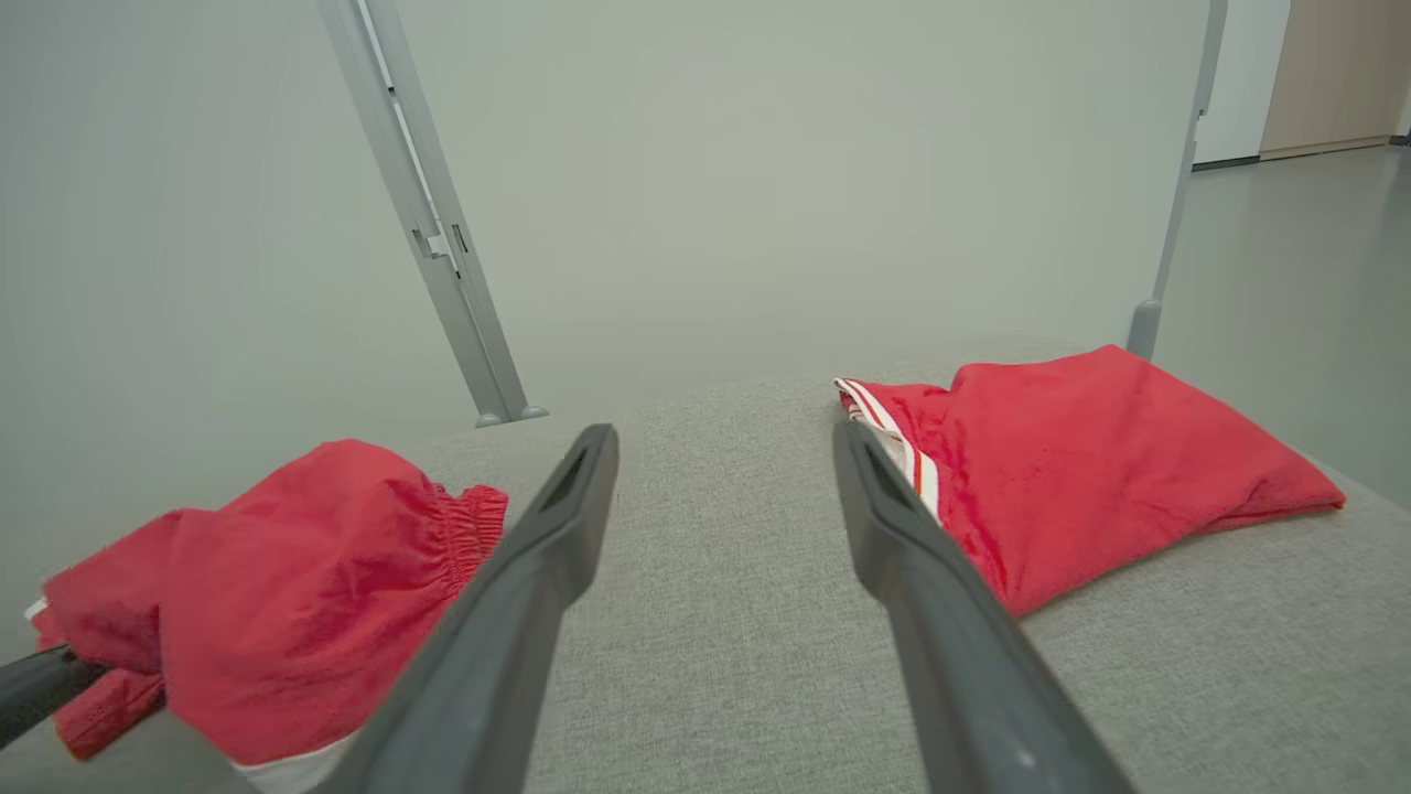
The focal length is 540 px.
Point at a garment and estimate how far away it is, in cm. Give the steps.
Position in the image: (271, 599)
Endpoints: (168, 704), (361, 442)
Size in pixels = sqrt((361 - 168)^2 + (704 - 442)^2) = 325 px
Physical size ≈ 12.3 cm
Depth = focal length * physical size / size in pixels = 540 * 12.3 / 325 = 20.4 cm
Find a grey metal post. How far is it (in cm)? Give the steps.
Position in the image: (394, 139)
Endpoints: (399, 219), (458, 197)
Size in pixels = sqrt((458 - 399)^2 + (219 - 197)^2) = 63 px
Physical size ≈ 8.0 cm
Depth = focal length * physical size / size in pixels = 540 * 8.0 / 63 = 68.6 cm
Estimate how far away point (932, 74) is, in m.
0.639
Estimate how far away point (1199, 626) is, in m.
0.212
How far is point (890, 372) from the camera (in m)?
0.453
